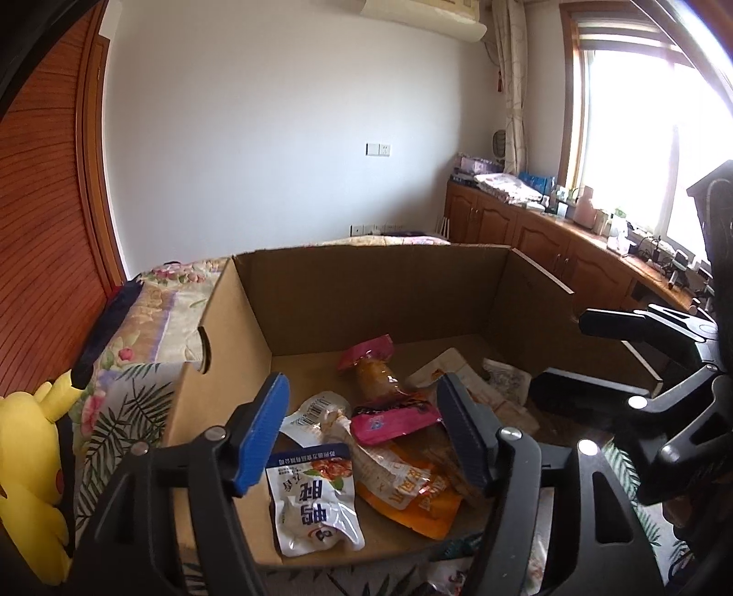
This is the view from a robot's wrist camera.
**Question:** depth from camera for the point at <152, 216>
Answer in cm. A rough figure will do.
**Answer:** approximately 145 cm

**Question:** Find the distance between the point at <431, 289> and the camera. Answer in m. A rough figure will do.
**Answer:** approximately 0.30 m

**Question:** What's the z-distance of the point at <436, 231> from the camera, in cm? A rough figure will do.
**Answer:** approximately 222 cm

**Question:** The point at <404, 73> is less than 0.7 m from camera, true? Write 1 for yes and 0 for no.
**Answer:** 0

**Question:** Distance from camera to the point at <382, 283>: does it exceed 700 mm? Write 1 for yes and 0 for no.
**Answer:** 0

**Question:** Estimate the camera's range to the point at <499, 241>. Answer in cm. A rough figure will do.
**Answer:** approximately 159 cm

